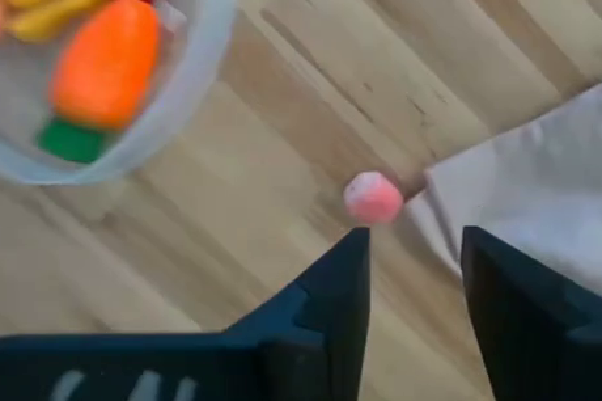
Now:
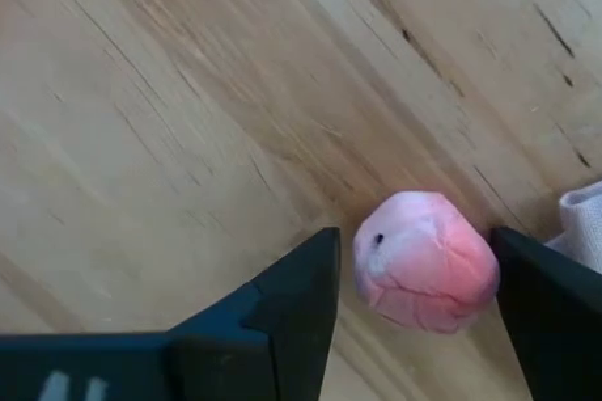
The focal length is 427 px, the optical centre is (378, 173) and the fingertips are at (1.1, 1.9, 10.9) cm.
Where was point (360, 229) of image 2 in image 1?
[346, 187]
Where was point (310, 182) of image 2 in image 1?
[324, 172]
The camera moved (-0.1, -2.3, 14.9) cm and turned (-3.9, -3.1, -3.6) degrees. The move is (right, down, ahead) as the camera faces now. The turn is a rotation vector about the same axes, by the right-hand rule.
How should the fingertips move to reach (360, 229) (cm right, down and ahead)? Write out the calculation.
Same point in image 1: (346, 187)
Lens distortion: small
Corrected for the turn = (346, 187) rotated by (3.9, 3.1, 3.6) degrees = (369, 157)
Shift in y = 157 - 229 = -72 px
Pixels from centre = 157 - 173 = -16 px
Depth = (focal length × move down - pixels from centre × move ahead) / shift = (427 × (-2.3) - (-16) × 14.9) / (-72) = (-982.1 - (-238.4)) / (-72) = -743.7 / (-72) = 10.3 cm
Right of the camera = (x - centre x) × depth / focal length = (360 - 378) × 10.3 / 427 = -0.4 cm
Down from the camera = (y - centre y) × depth / focal length = (229 - 173) × 10.3 / 427 = 1.4 cm
From the fingertips = (right, down, depth) - fingertips = (-0.4, 1.4, 10.3) - (1.1, 1.9, 10.9) = (-1.5, -0.5, -0.6) cm
Between the fingers? yes
